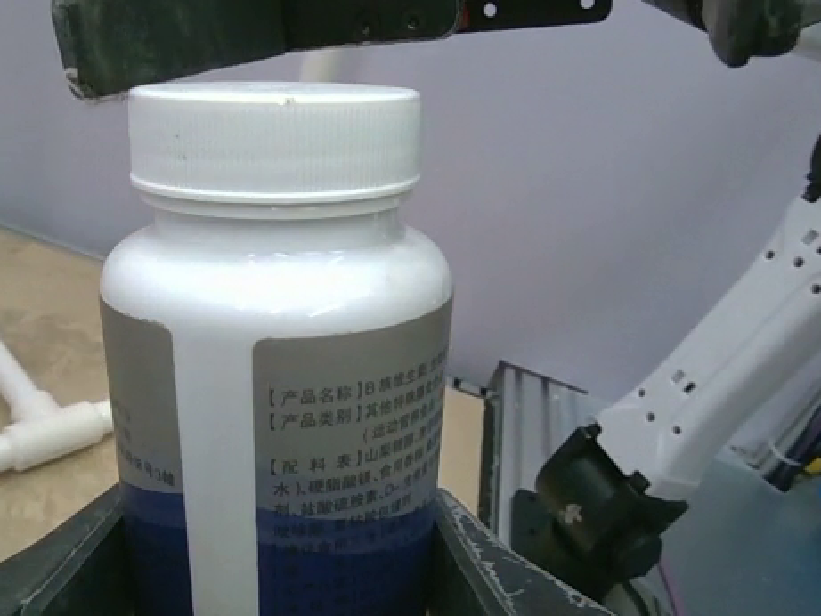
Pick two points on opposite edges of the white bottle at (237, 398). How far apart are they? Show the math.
True size ~ 4.6 cm
Opposite edges: (114, 398), (444, 398)
Size in the image = 444 - 114 = 330 px
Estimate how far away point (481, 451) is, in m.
0.72
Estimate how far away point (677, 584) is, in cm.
63.6
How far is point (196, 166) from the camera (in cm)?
9.0
